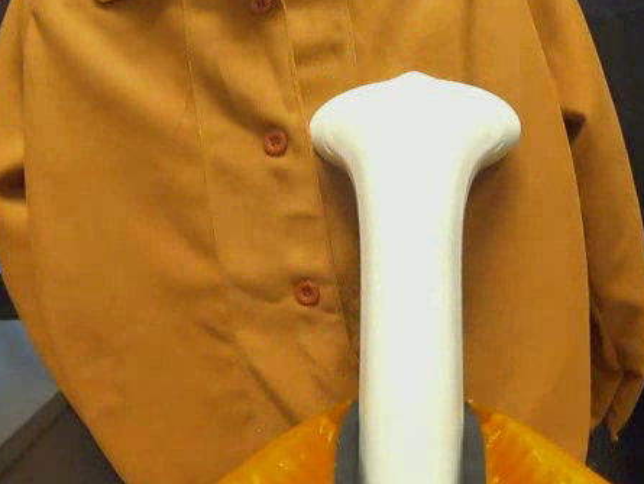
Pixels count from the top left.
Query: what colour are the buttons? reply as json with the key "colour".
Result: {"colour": "red"}
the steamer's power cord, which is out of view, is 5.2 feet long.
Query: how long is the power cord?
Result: the power cord is 5.2 feet long.
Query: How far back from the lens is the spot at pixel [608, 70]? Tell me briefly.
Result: It's about 67.9 centimeters away.
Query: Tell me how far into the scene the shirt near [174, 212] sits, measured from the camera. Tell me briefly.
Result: Somewhere near 27.9 centimeters.
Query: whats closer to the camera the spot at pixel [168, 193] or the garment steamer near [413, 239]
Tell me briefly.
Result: I'd say the garment steamer near [413, 239].
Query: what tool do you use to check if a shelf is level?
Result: a spirit level
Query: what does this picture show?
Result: a white handheld tool, which looks like a garment steamer, is held in front of an orange-brown buttoned garment.
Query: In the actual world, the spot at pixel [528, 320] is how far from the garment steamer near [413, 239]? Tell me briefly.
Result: I get 18.2 centimeters.
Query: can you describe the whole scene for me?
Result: a long-sleeved garment with a row of buttons fills most of the view against a dark background. in front of it is a smooth white tool with a wide head and a long body, held between the gripper's orange and dark fingers at the bottom.
